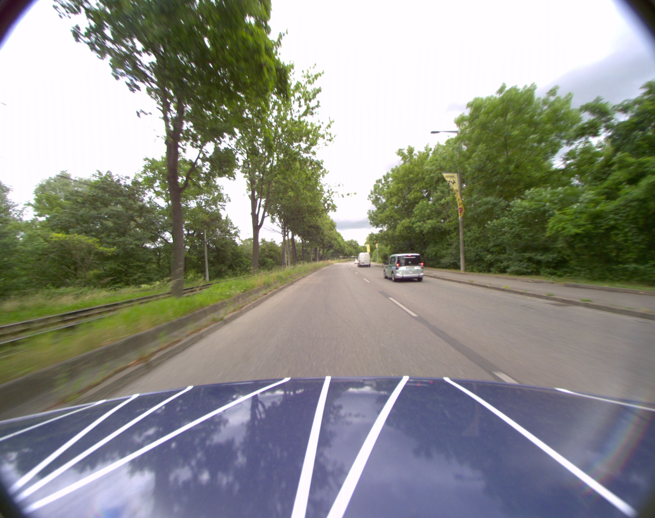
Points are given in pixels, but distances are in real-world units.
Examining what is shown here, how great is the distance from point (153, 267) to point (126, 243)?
6278mm

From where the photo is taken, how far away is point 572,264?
11430mm

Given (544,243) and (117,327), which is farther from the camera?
(544,243)

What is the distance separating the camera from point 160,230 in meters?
23.5

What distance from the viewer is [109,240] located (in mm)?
19402

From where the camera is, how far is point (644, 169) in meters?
8.14

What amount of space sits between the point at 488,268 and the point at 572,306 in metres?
10.4

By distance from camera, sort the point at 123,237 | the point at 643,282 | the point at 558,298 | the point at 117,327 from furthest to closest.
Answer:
the point at 123,237
the point at 643,282
the point at 558,298
the point at 117,327

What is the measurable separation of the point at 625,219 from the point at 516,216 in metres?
5.82

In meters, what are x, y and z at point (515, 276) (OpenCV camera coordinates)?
(10.39, 0.80, 12.82)

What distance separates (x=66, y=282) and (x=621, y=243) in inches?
1333

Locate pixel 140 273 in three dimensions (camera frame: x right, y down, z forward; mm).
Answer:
(-17520, 1134, 21446)

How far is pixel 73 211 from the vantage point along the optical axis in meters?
18.4

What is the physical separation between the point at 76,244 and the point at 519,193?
32002 millimetres

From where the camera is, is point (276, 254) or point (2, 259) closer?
point (2, 259)

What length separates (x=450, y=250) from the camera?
20.1 metres

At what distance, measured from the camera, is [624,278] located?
8915 mm

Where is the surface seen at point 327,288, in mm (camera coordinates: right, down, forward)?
(-78, 1462, 12701)

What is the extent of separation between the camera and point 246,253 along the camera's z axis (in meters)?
42.9

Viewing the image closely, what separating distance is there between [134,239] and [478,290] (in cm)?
2666

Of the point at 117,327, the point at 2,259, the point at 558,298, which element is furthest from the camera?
the point at 2,259

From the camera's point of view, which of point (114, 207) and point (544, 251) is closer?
point (544, 251)

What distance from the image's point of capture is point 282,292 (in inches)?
480
